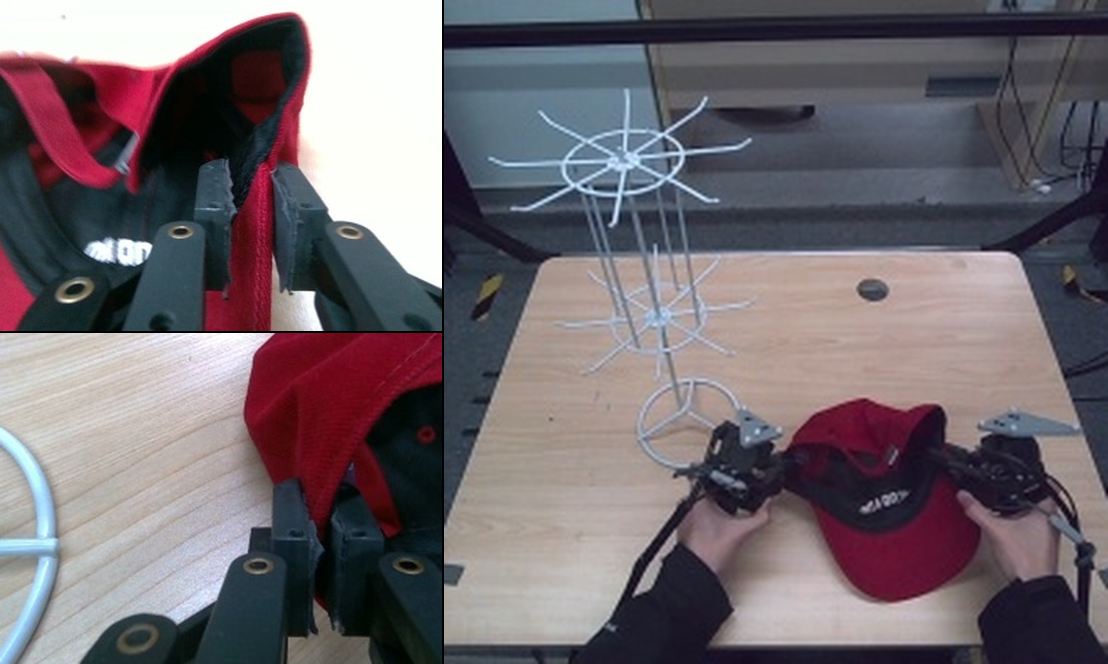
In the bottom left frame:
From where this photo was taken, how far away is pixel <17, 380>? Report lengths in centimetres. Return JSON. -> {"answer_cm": 17.3}
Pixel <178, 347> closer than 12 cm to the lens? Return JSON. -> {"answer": false}
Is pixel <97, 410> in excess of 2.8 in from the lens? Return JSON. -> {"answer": true}
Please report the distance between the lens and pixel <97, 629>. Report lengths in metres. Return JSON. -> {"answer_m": 0.124}
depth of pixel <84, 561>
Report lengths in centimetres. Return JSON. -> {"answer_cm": 13.4}
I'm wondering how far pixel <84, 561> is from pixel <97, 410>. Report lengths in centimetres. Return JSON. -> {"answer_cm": 6.7}
